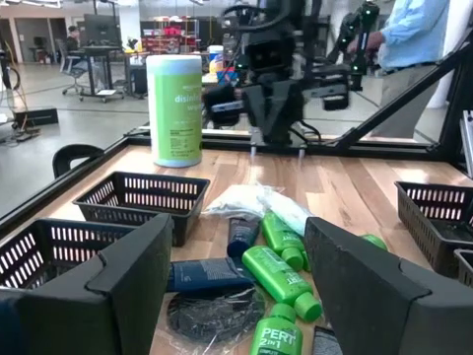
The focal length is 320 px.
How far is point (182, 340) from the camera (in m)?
0.277
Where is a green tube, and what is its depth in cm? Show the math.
Pixel: (286, 286)
Endpoints: (246, 250), (319, 316)
Span in the image = √((319 - 246)² + (316 - 250)²) = 98 px
Real span ≈ 10.1 cm
Depth = focal length · real span / span in the image = 320 · 10.1 / 98 = 33.0 cm
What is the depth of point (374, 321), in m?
0.068
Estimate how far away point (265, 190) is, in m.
0.500
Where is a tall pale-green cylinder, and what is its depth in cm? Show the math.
Pixel: (174, 70)
Endpoints: (174, 55), (174, 167)
Span in the image = 167 - 55 = 112 px
Real span ≈ 21.6 cm
Depth = focal length · real span / span in the image = 320 · 21.6 / 112 = 61.7 cm
